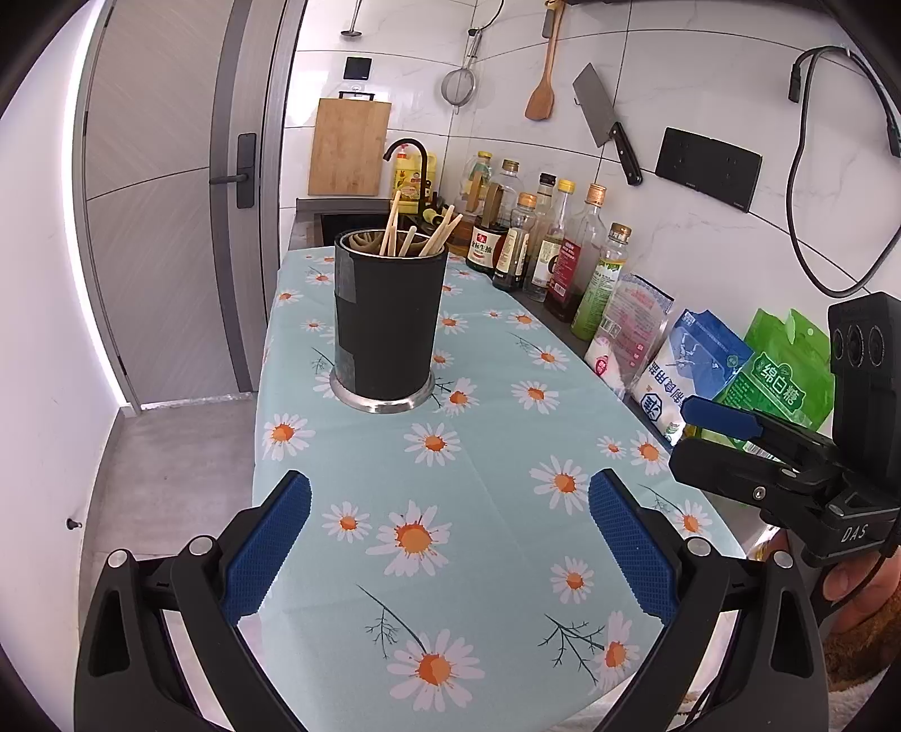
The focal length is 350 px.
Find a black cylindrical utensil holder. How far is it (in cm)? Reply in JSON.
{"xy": [388, 327], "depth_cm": 30.9}
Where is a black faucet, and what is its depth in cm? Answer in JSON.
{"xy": [424, 169], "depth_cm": 100.8}
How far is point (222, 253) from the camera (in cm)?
105.4
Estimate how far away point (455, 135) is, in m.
1.038
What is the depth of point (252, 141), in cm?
84.2
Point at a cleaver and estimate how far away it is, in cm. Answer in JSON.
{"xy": [603, 120], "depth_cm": 46.4}
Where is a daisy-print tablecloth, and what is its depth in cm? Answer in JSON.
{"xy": [483, 506], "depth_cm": 28.6}
